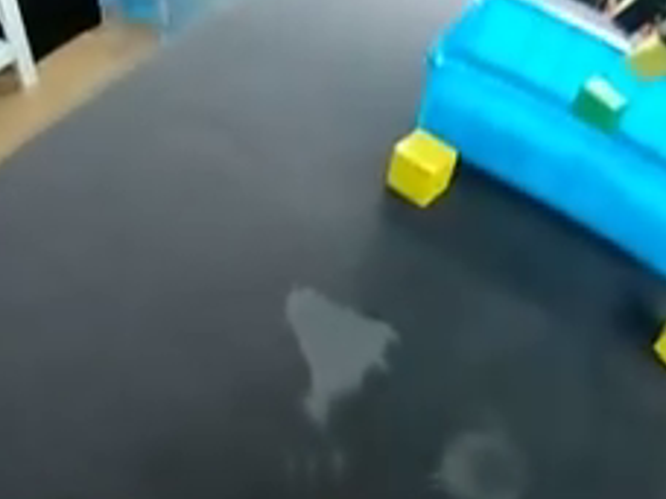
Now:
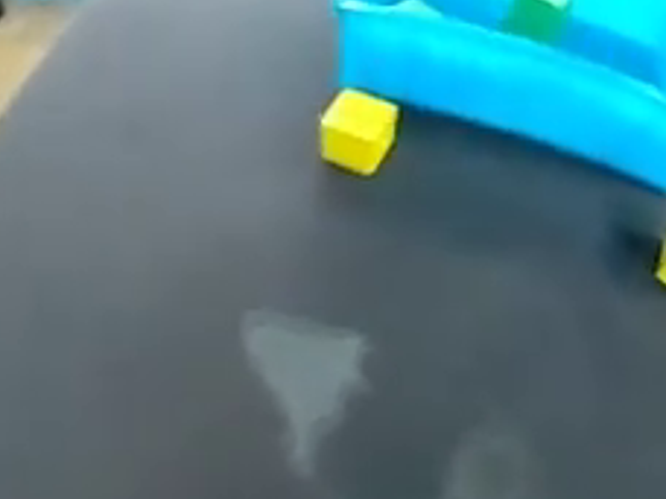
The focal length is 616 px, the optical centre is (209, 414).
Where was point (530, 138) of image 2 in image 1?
[564, 213]
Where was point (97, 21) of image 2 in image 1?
[214, 29]
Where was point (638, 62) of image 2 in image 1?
out of view
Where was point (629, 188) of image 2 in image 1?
[643, 275]
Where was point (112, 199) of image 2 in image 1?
[196, 168]
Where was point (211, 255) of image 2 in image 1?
[273, 232]
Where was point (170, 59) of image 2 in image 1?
[272, 75]
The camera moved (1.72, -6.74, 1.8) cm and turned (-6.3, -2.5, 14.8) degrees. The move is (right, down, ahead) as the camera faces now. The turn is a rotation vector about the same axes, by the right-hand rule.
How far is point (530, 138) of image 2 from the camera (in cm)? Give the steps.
In image 1: (564, 213)
Lens distortion: too large to triangulate
Depth ≈ 29.8 cm
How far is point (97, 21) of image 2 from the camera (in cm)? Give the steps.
In image 1: (214, 29)
Lens distortion: too large to triangulate
Depth ≈ 38.7 cm
